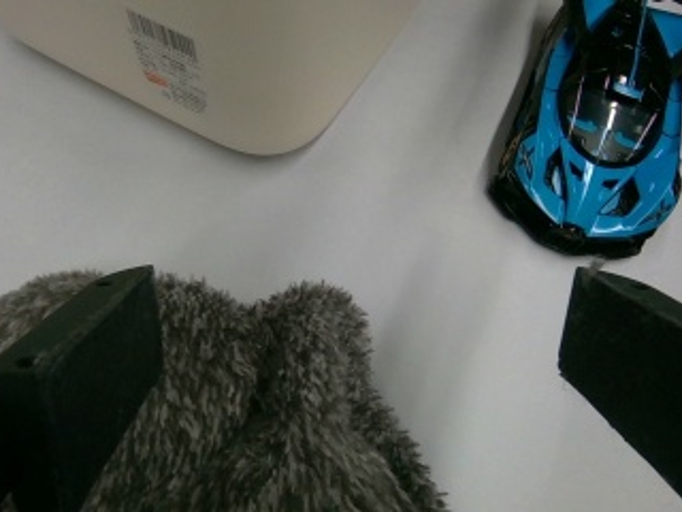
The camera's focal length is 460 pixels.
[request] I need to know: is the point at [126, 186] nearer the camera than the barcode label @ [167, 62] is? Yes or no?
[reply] no
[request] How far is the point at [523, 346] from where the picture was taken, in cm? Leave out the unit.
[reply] 17.9
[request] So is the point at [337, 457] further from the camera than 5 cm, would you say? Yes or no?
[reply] yes
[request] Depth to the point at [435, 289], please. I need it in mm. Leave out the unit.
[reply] 184
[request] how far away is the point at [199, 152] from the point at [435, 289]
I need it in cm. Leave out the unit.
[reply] 11.5
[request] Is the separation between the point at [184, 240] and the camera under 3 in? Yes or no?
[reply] no
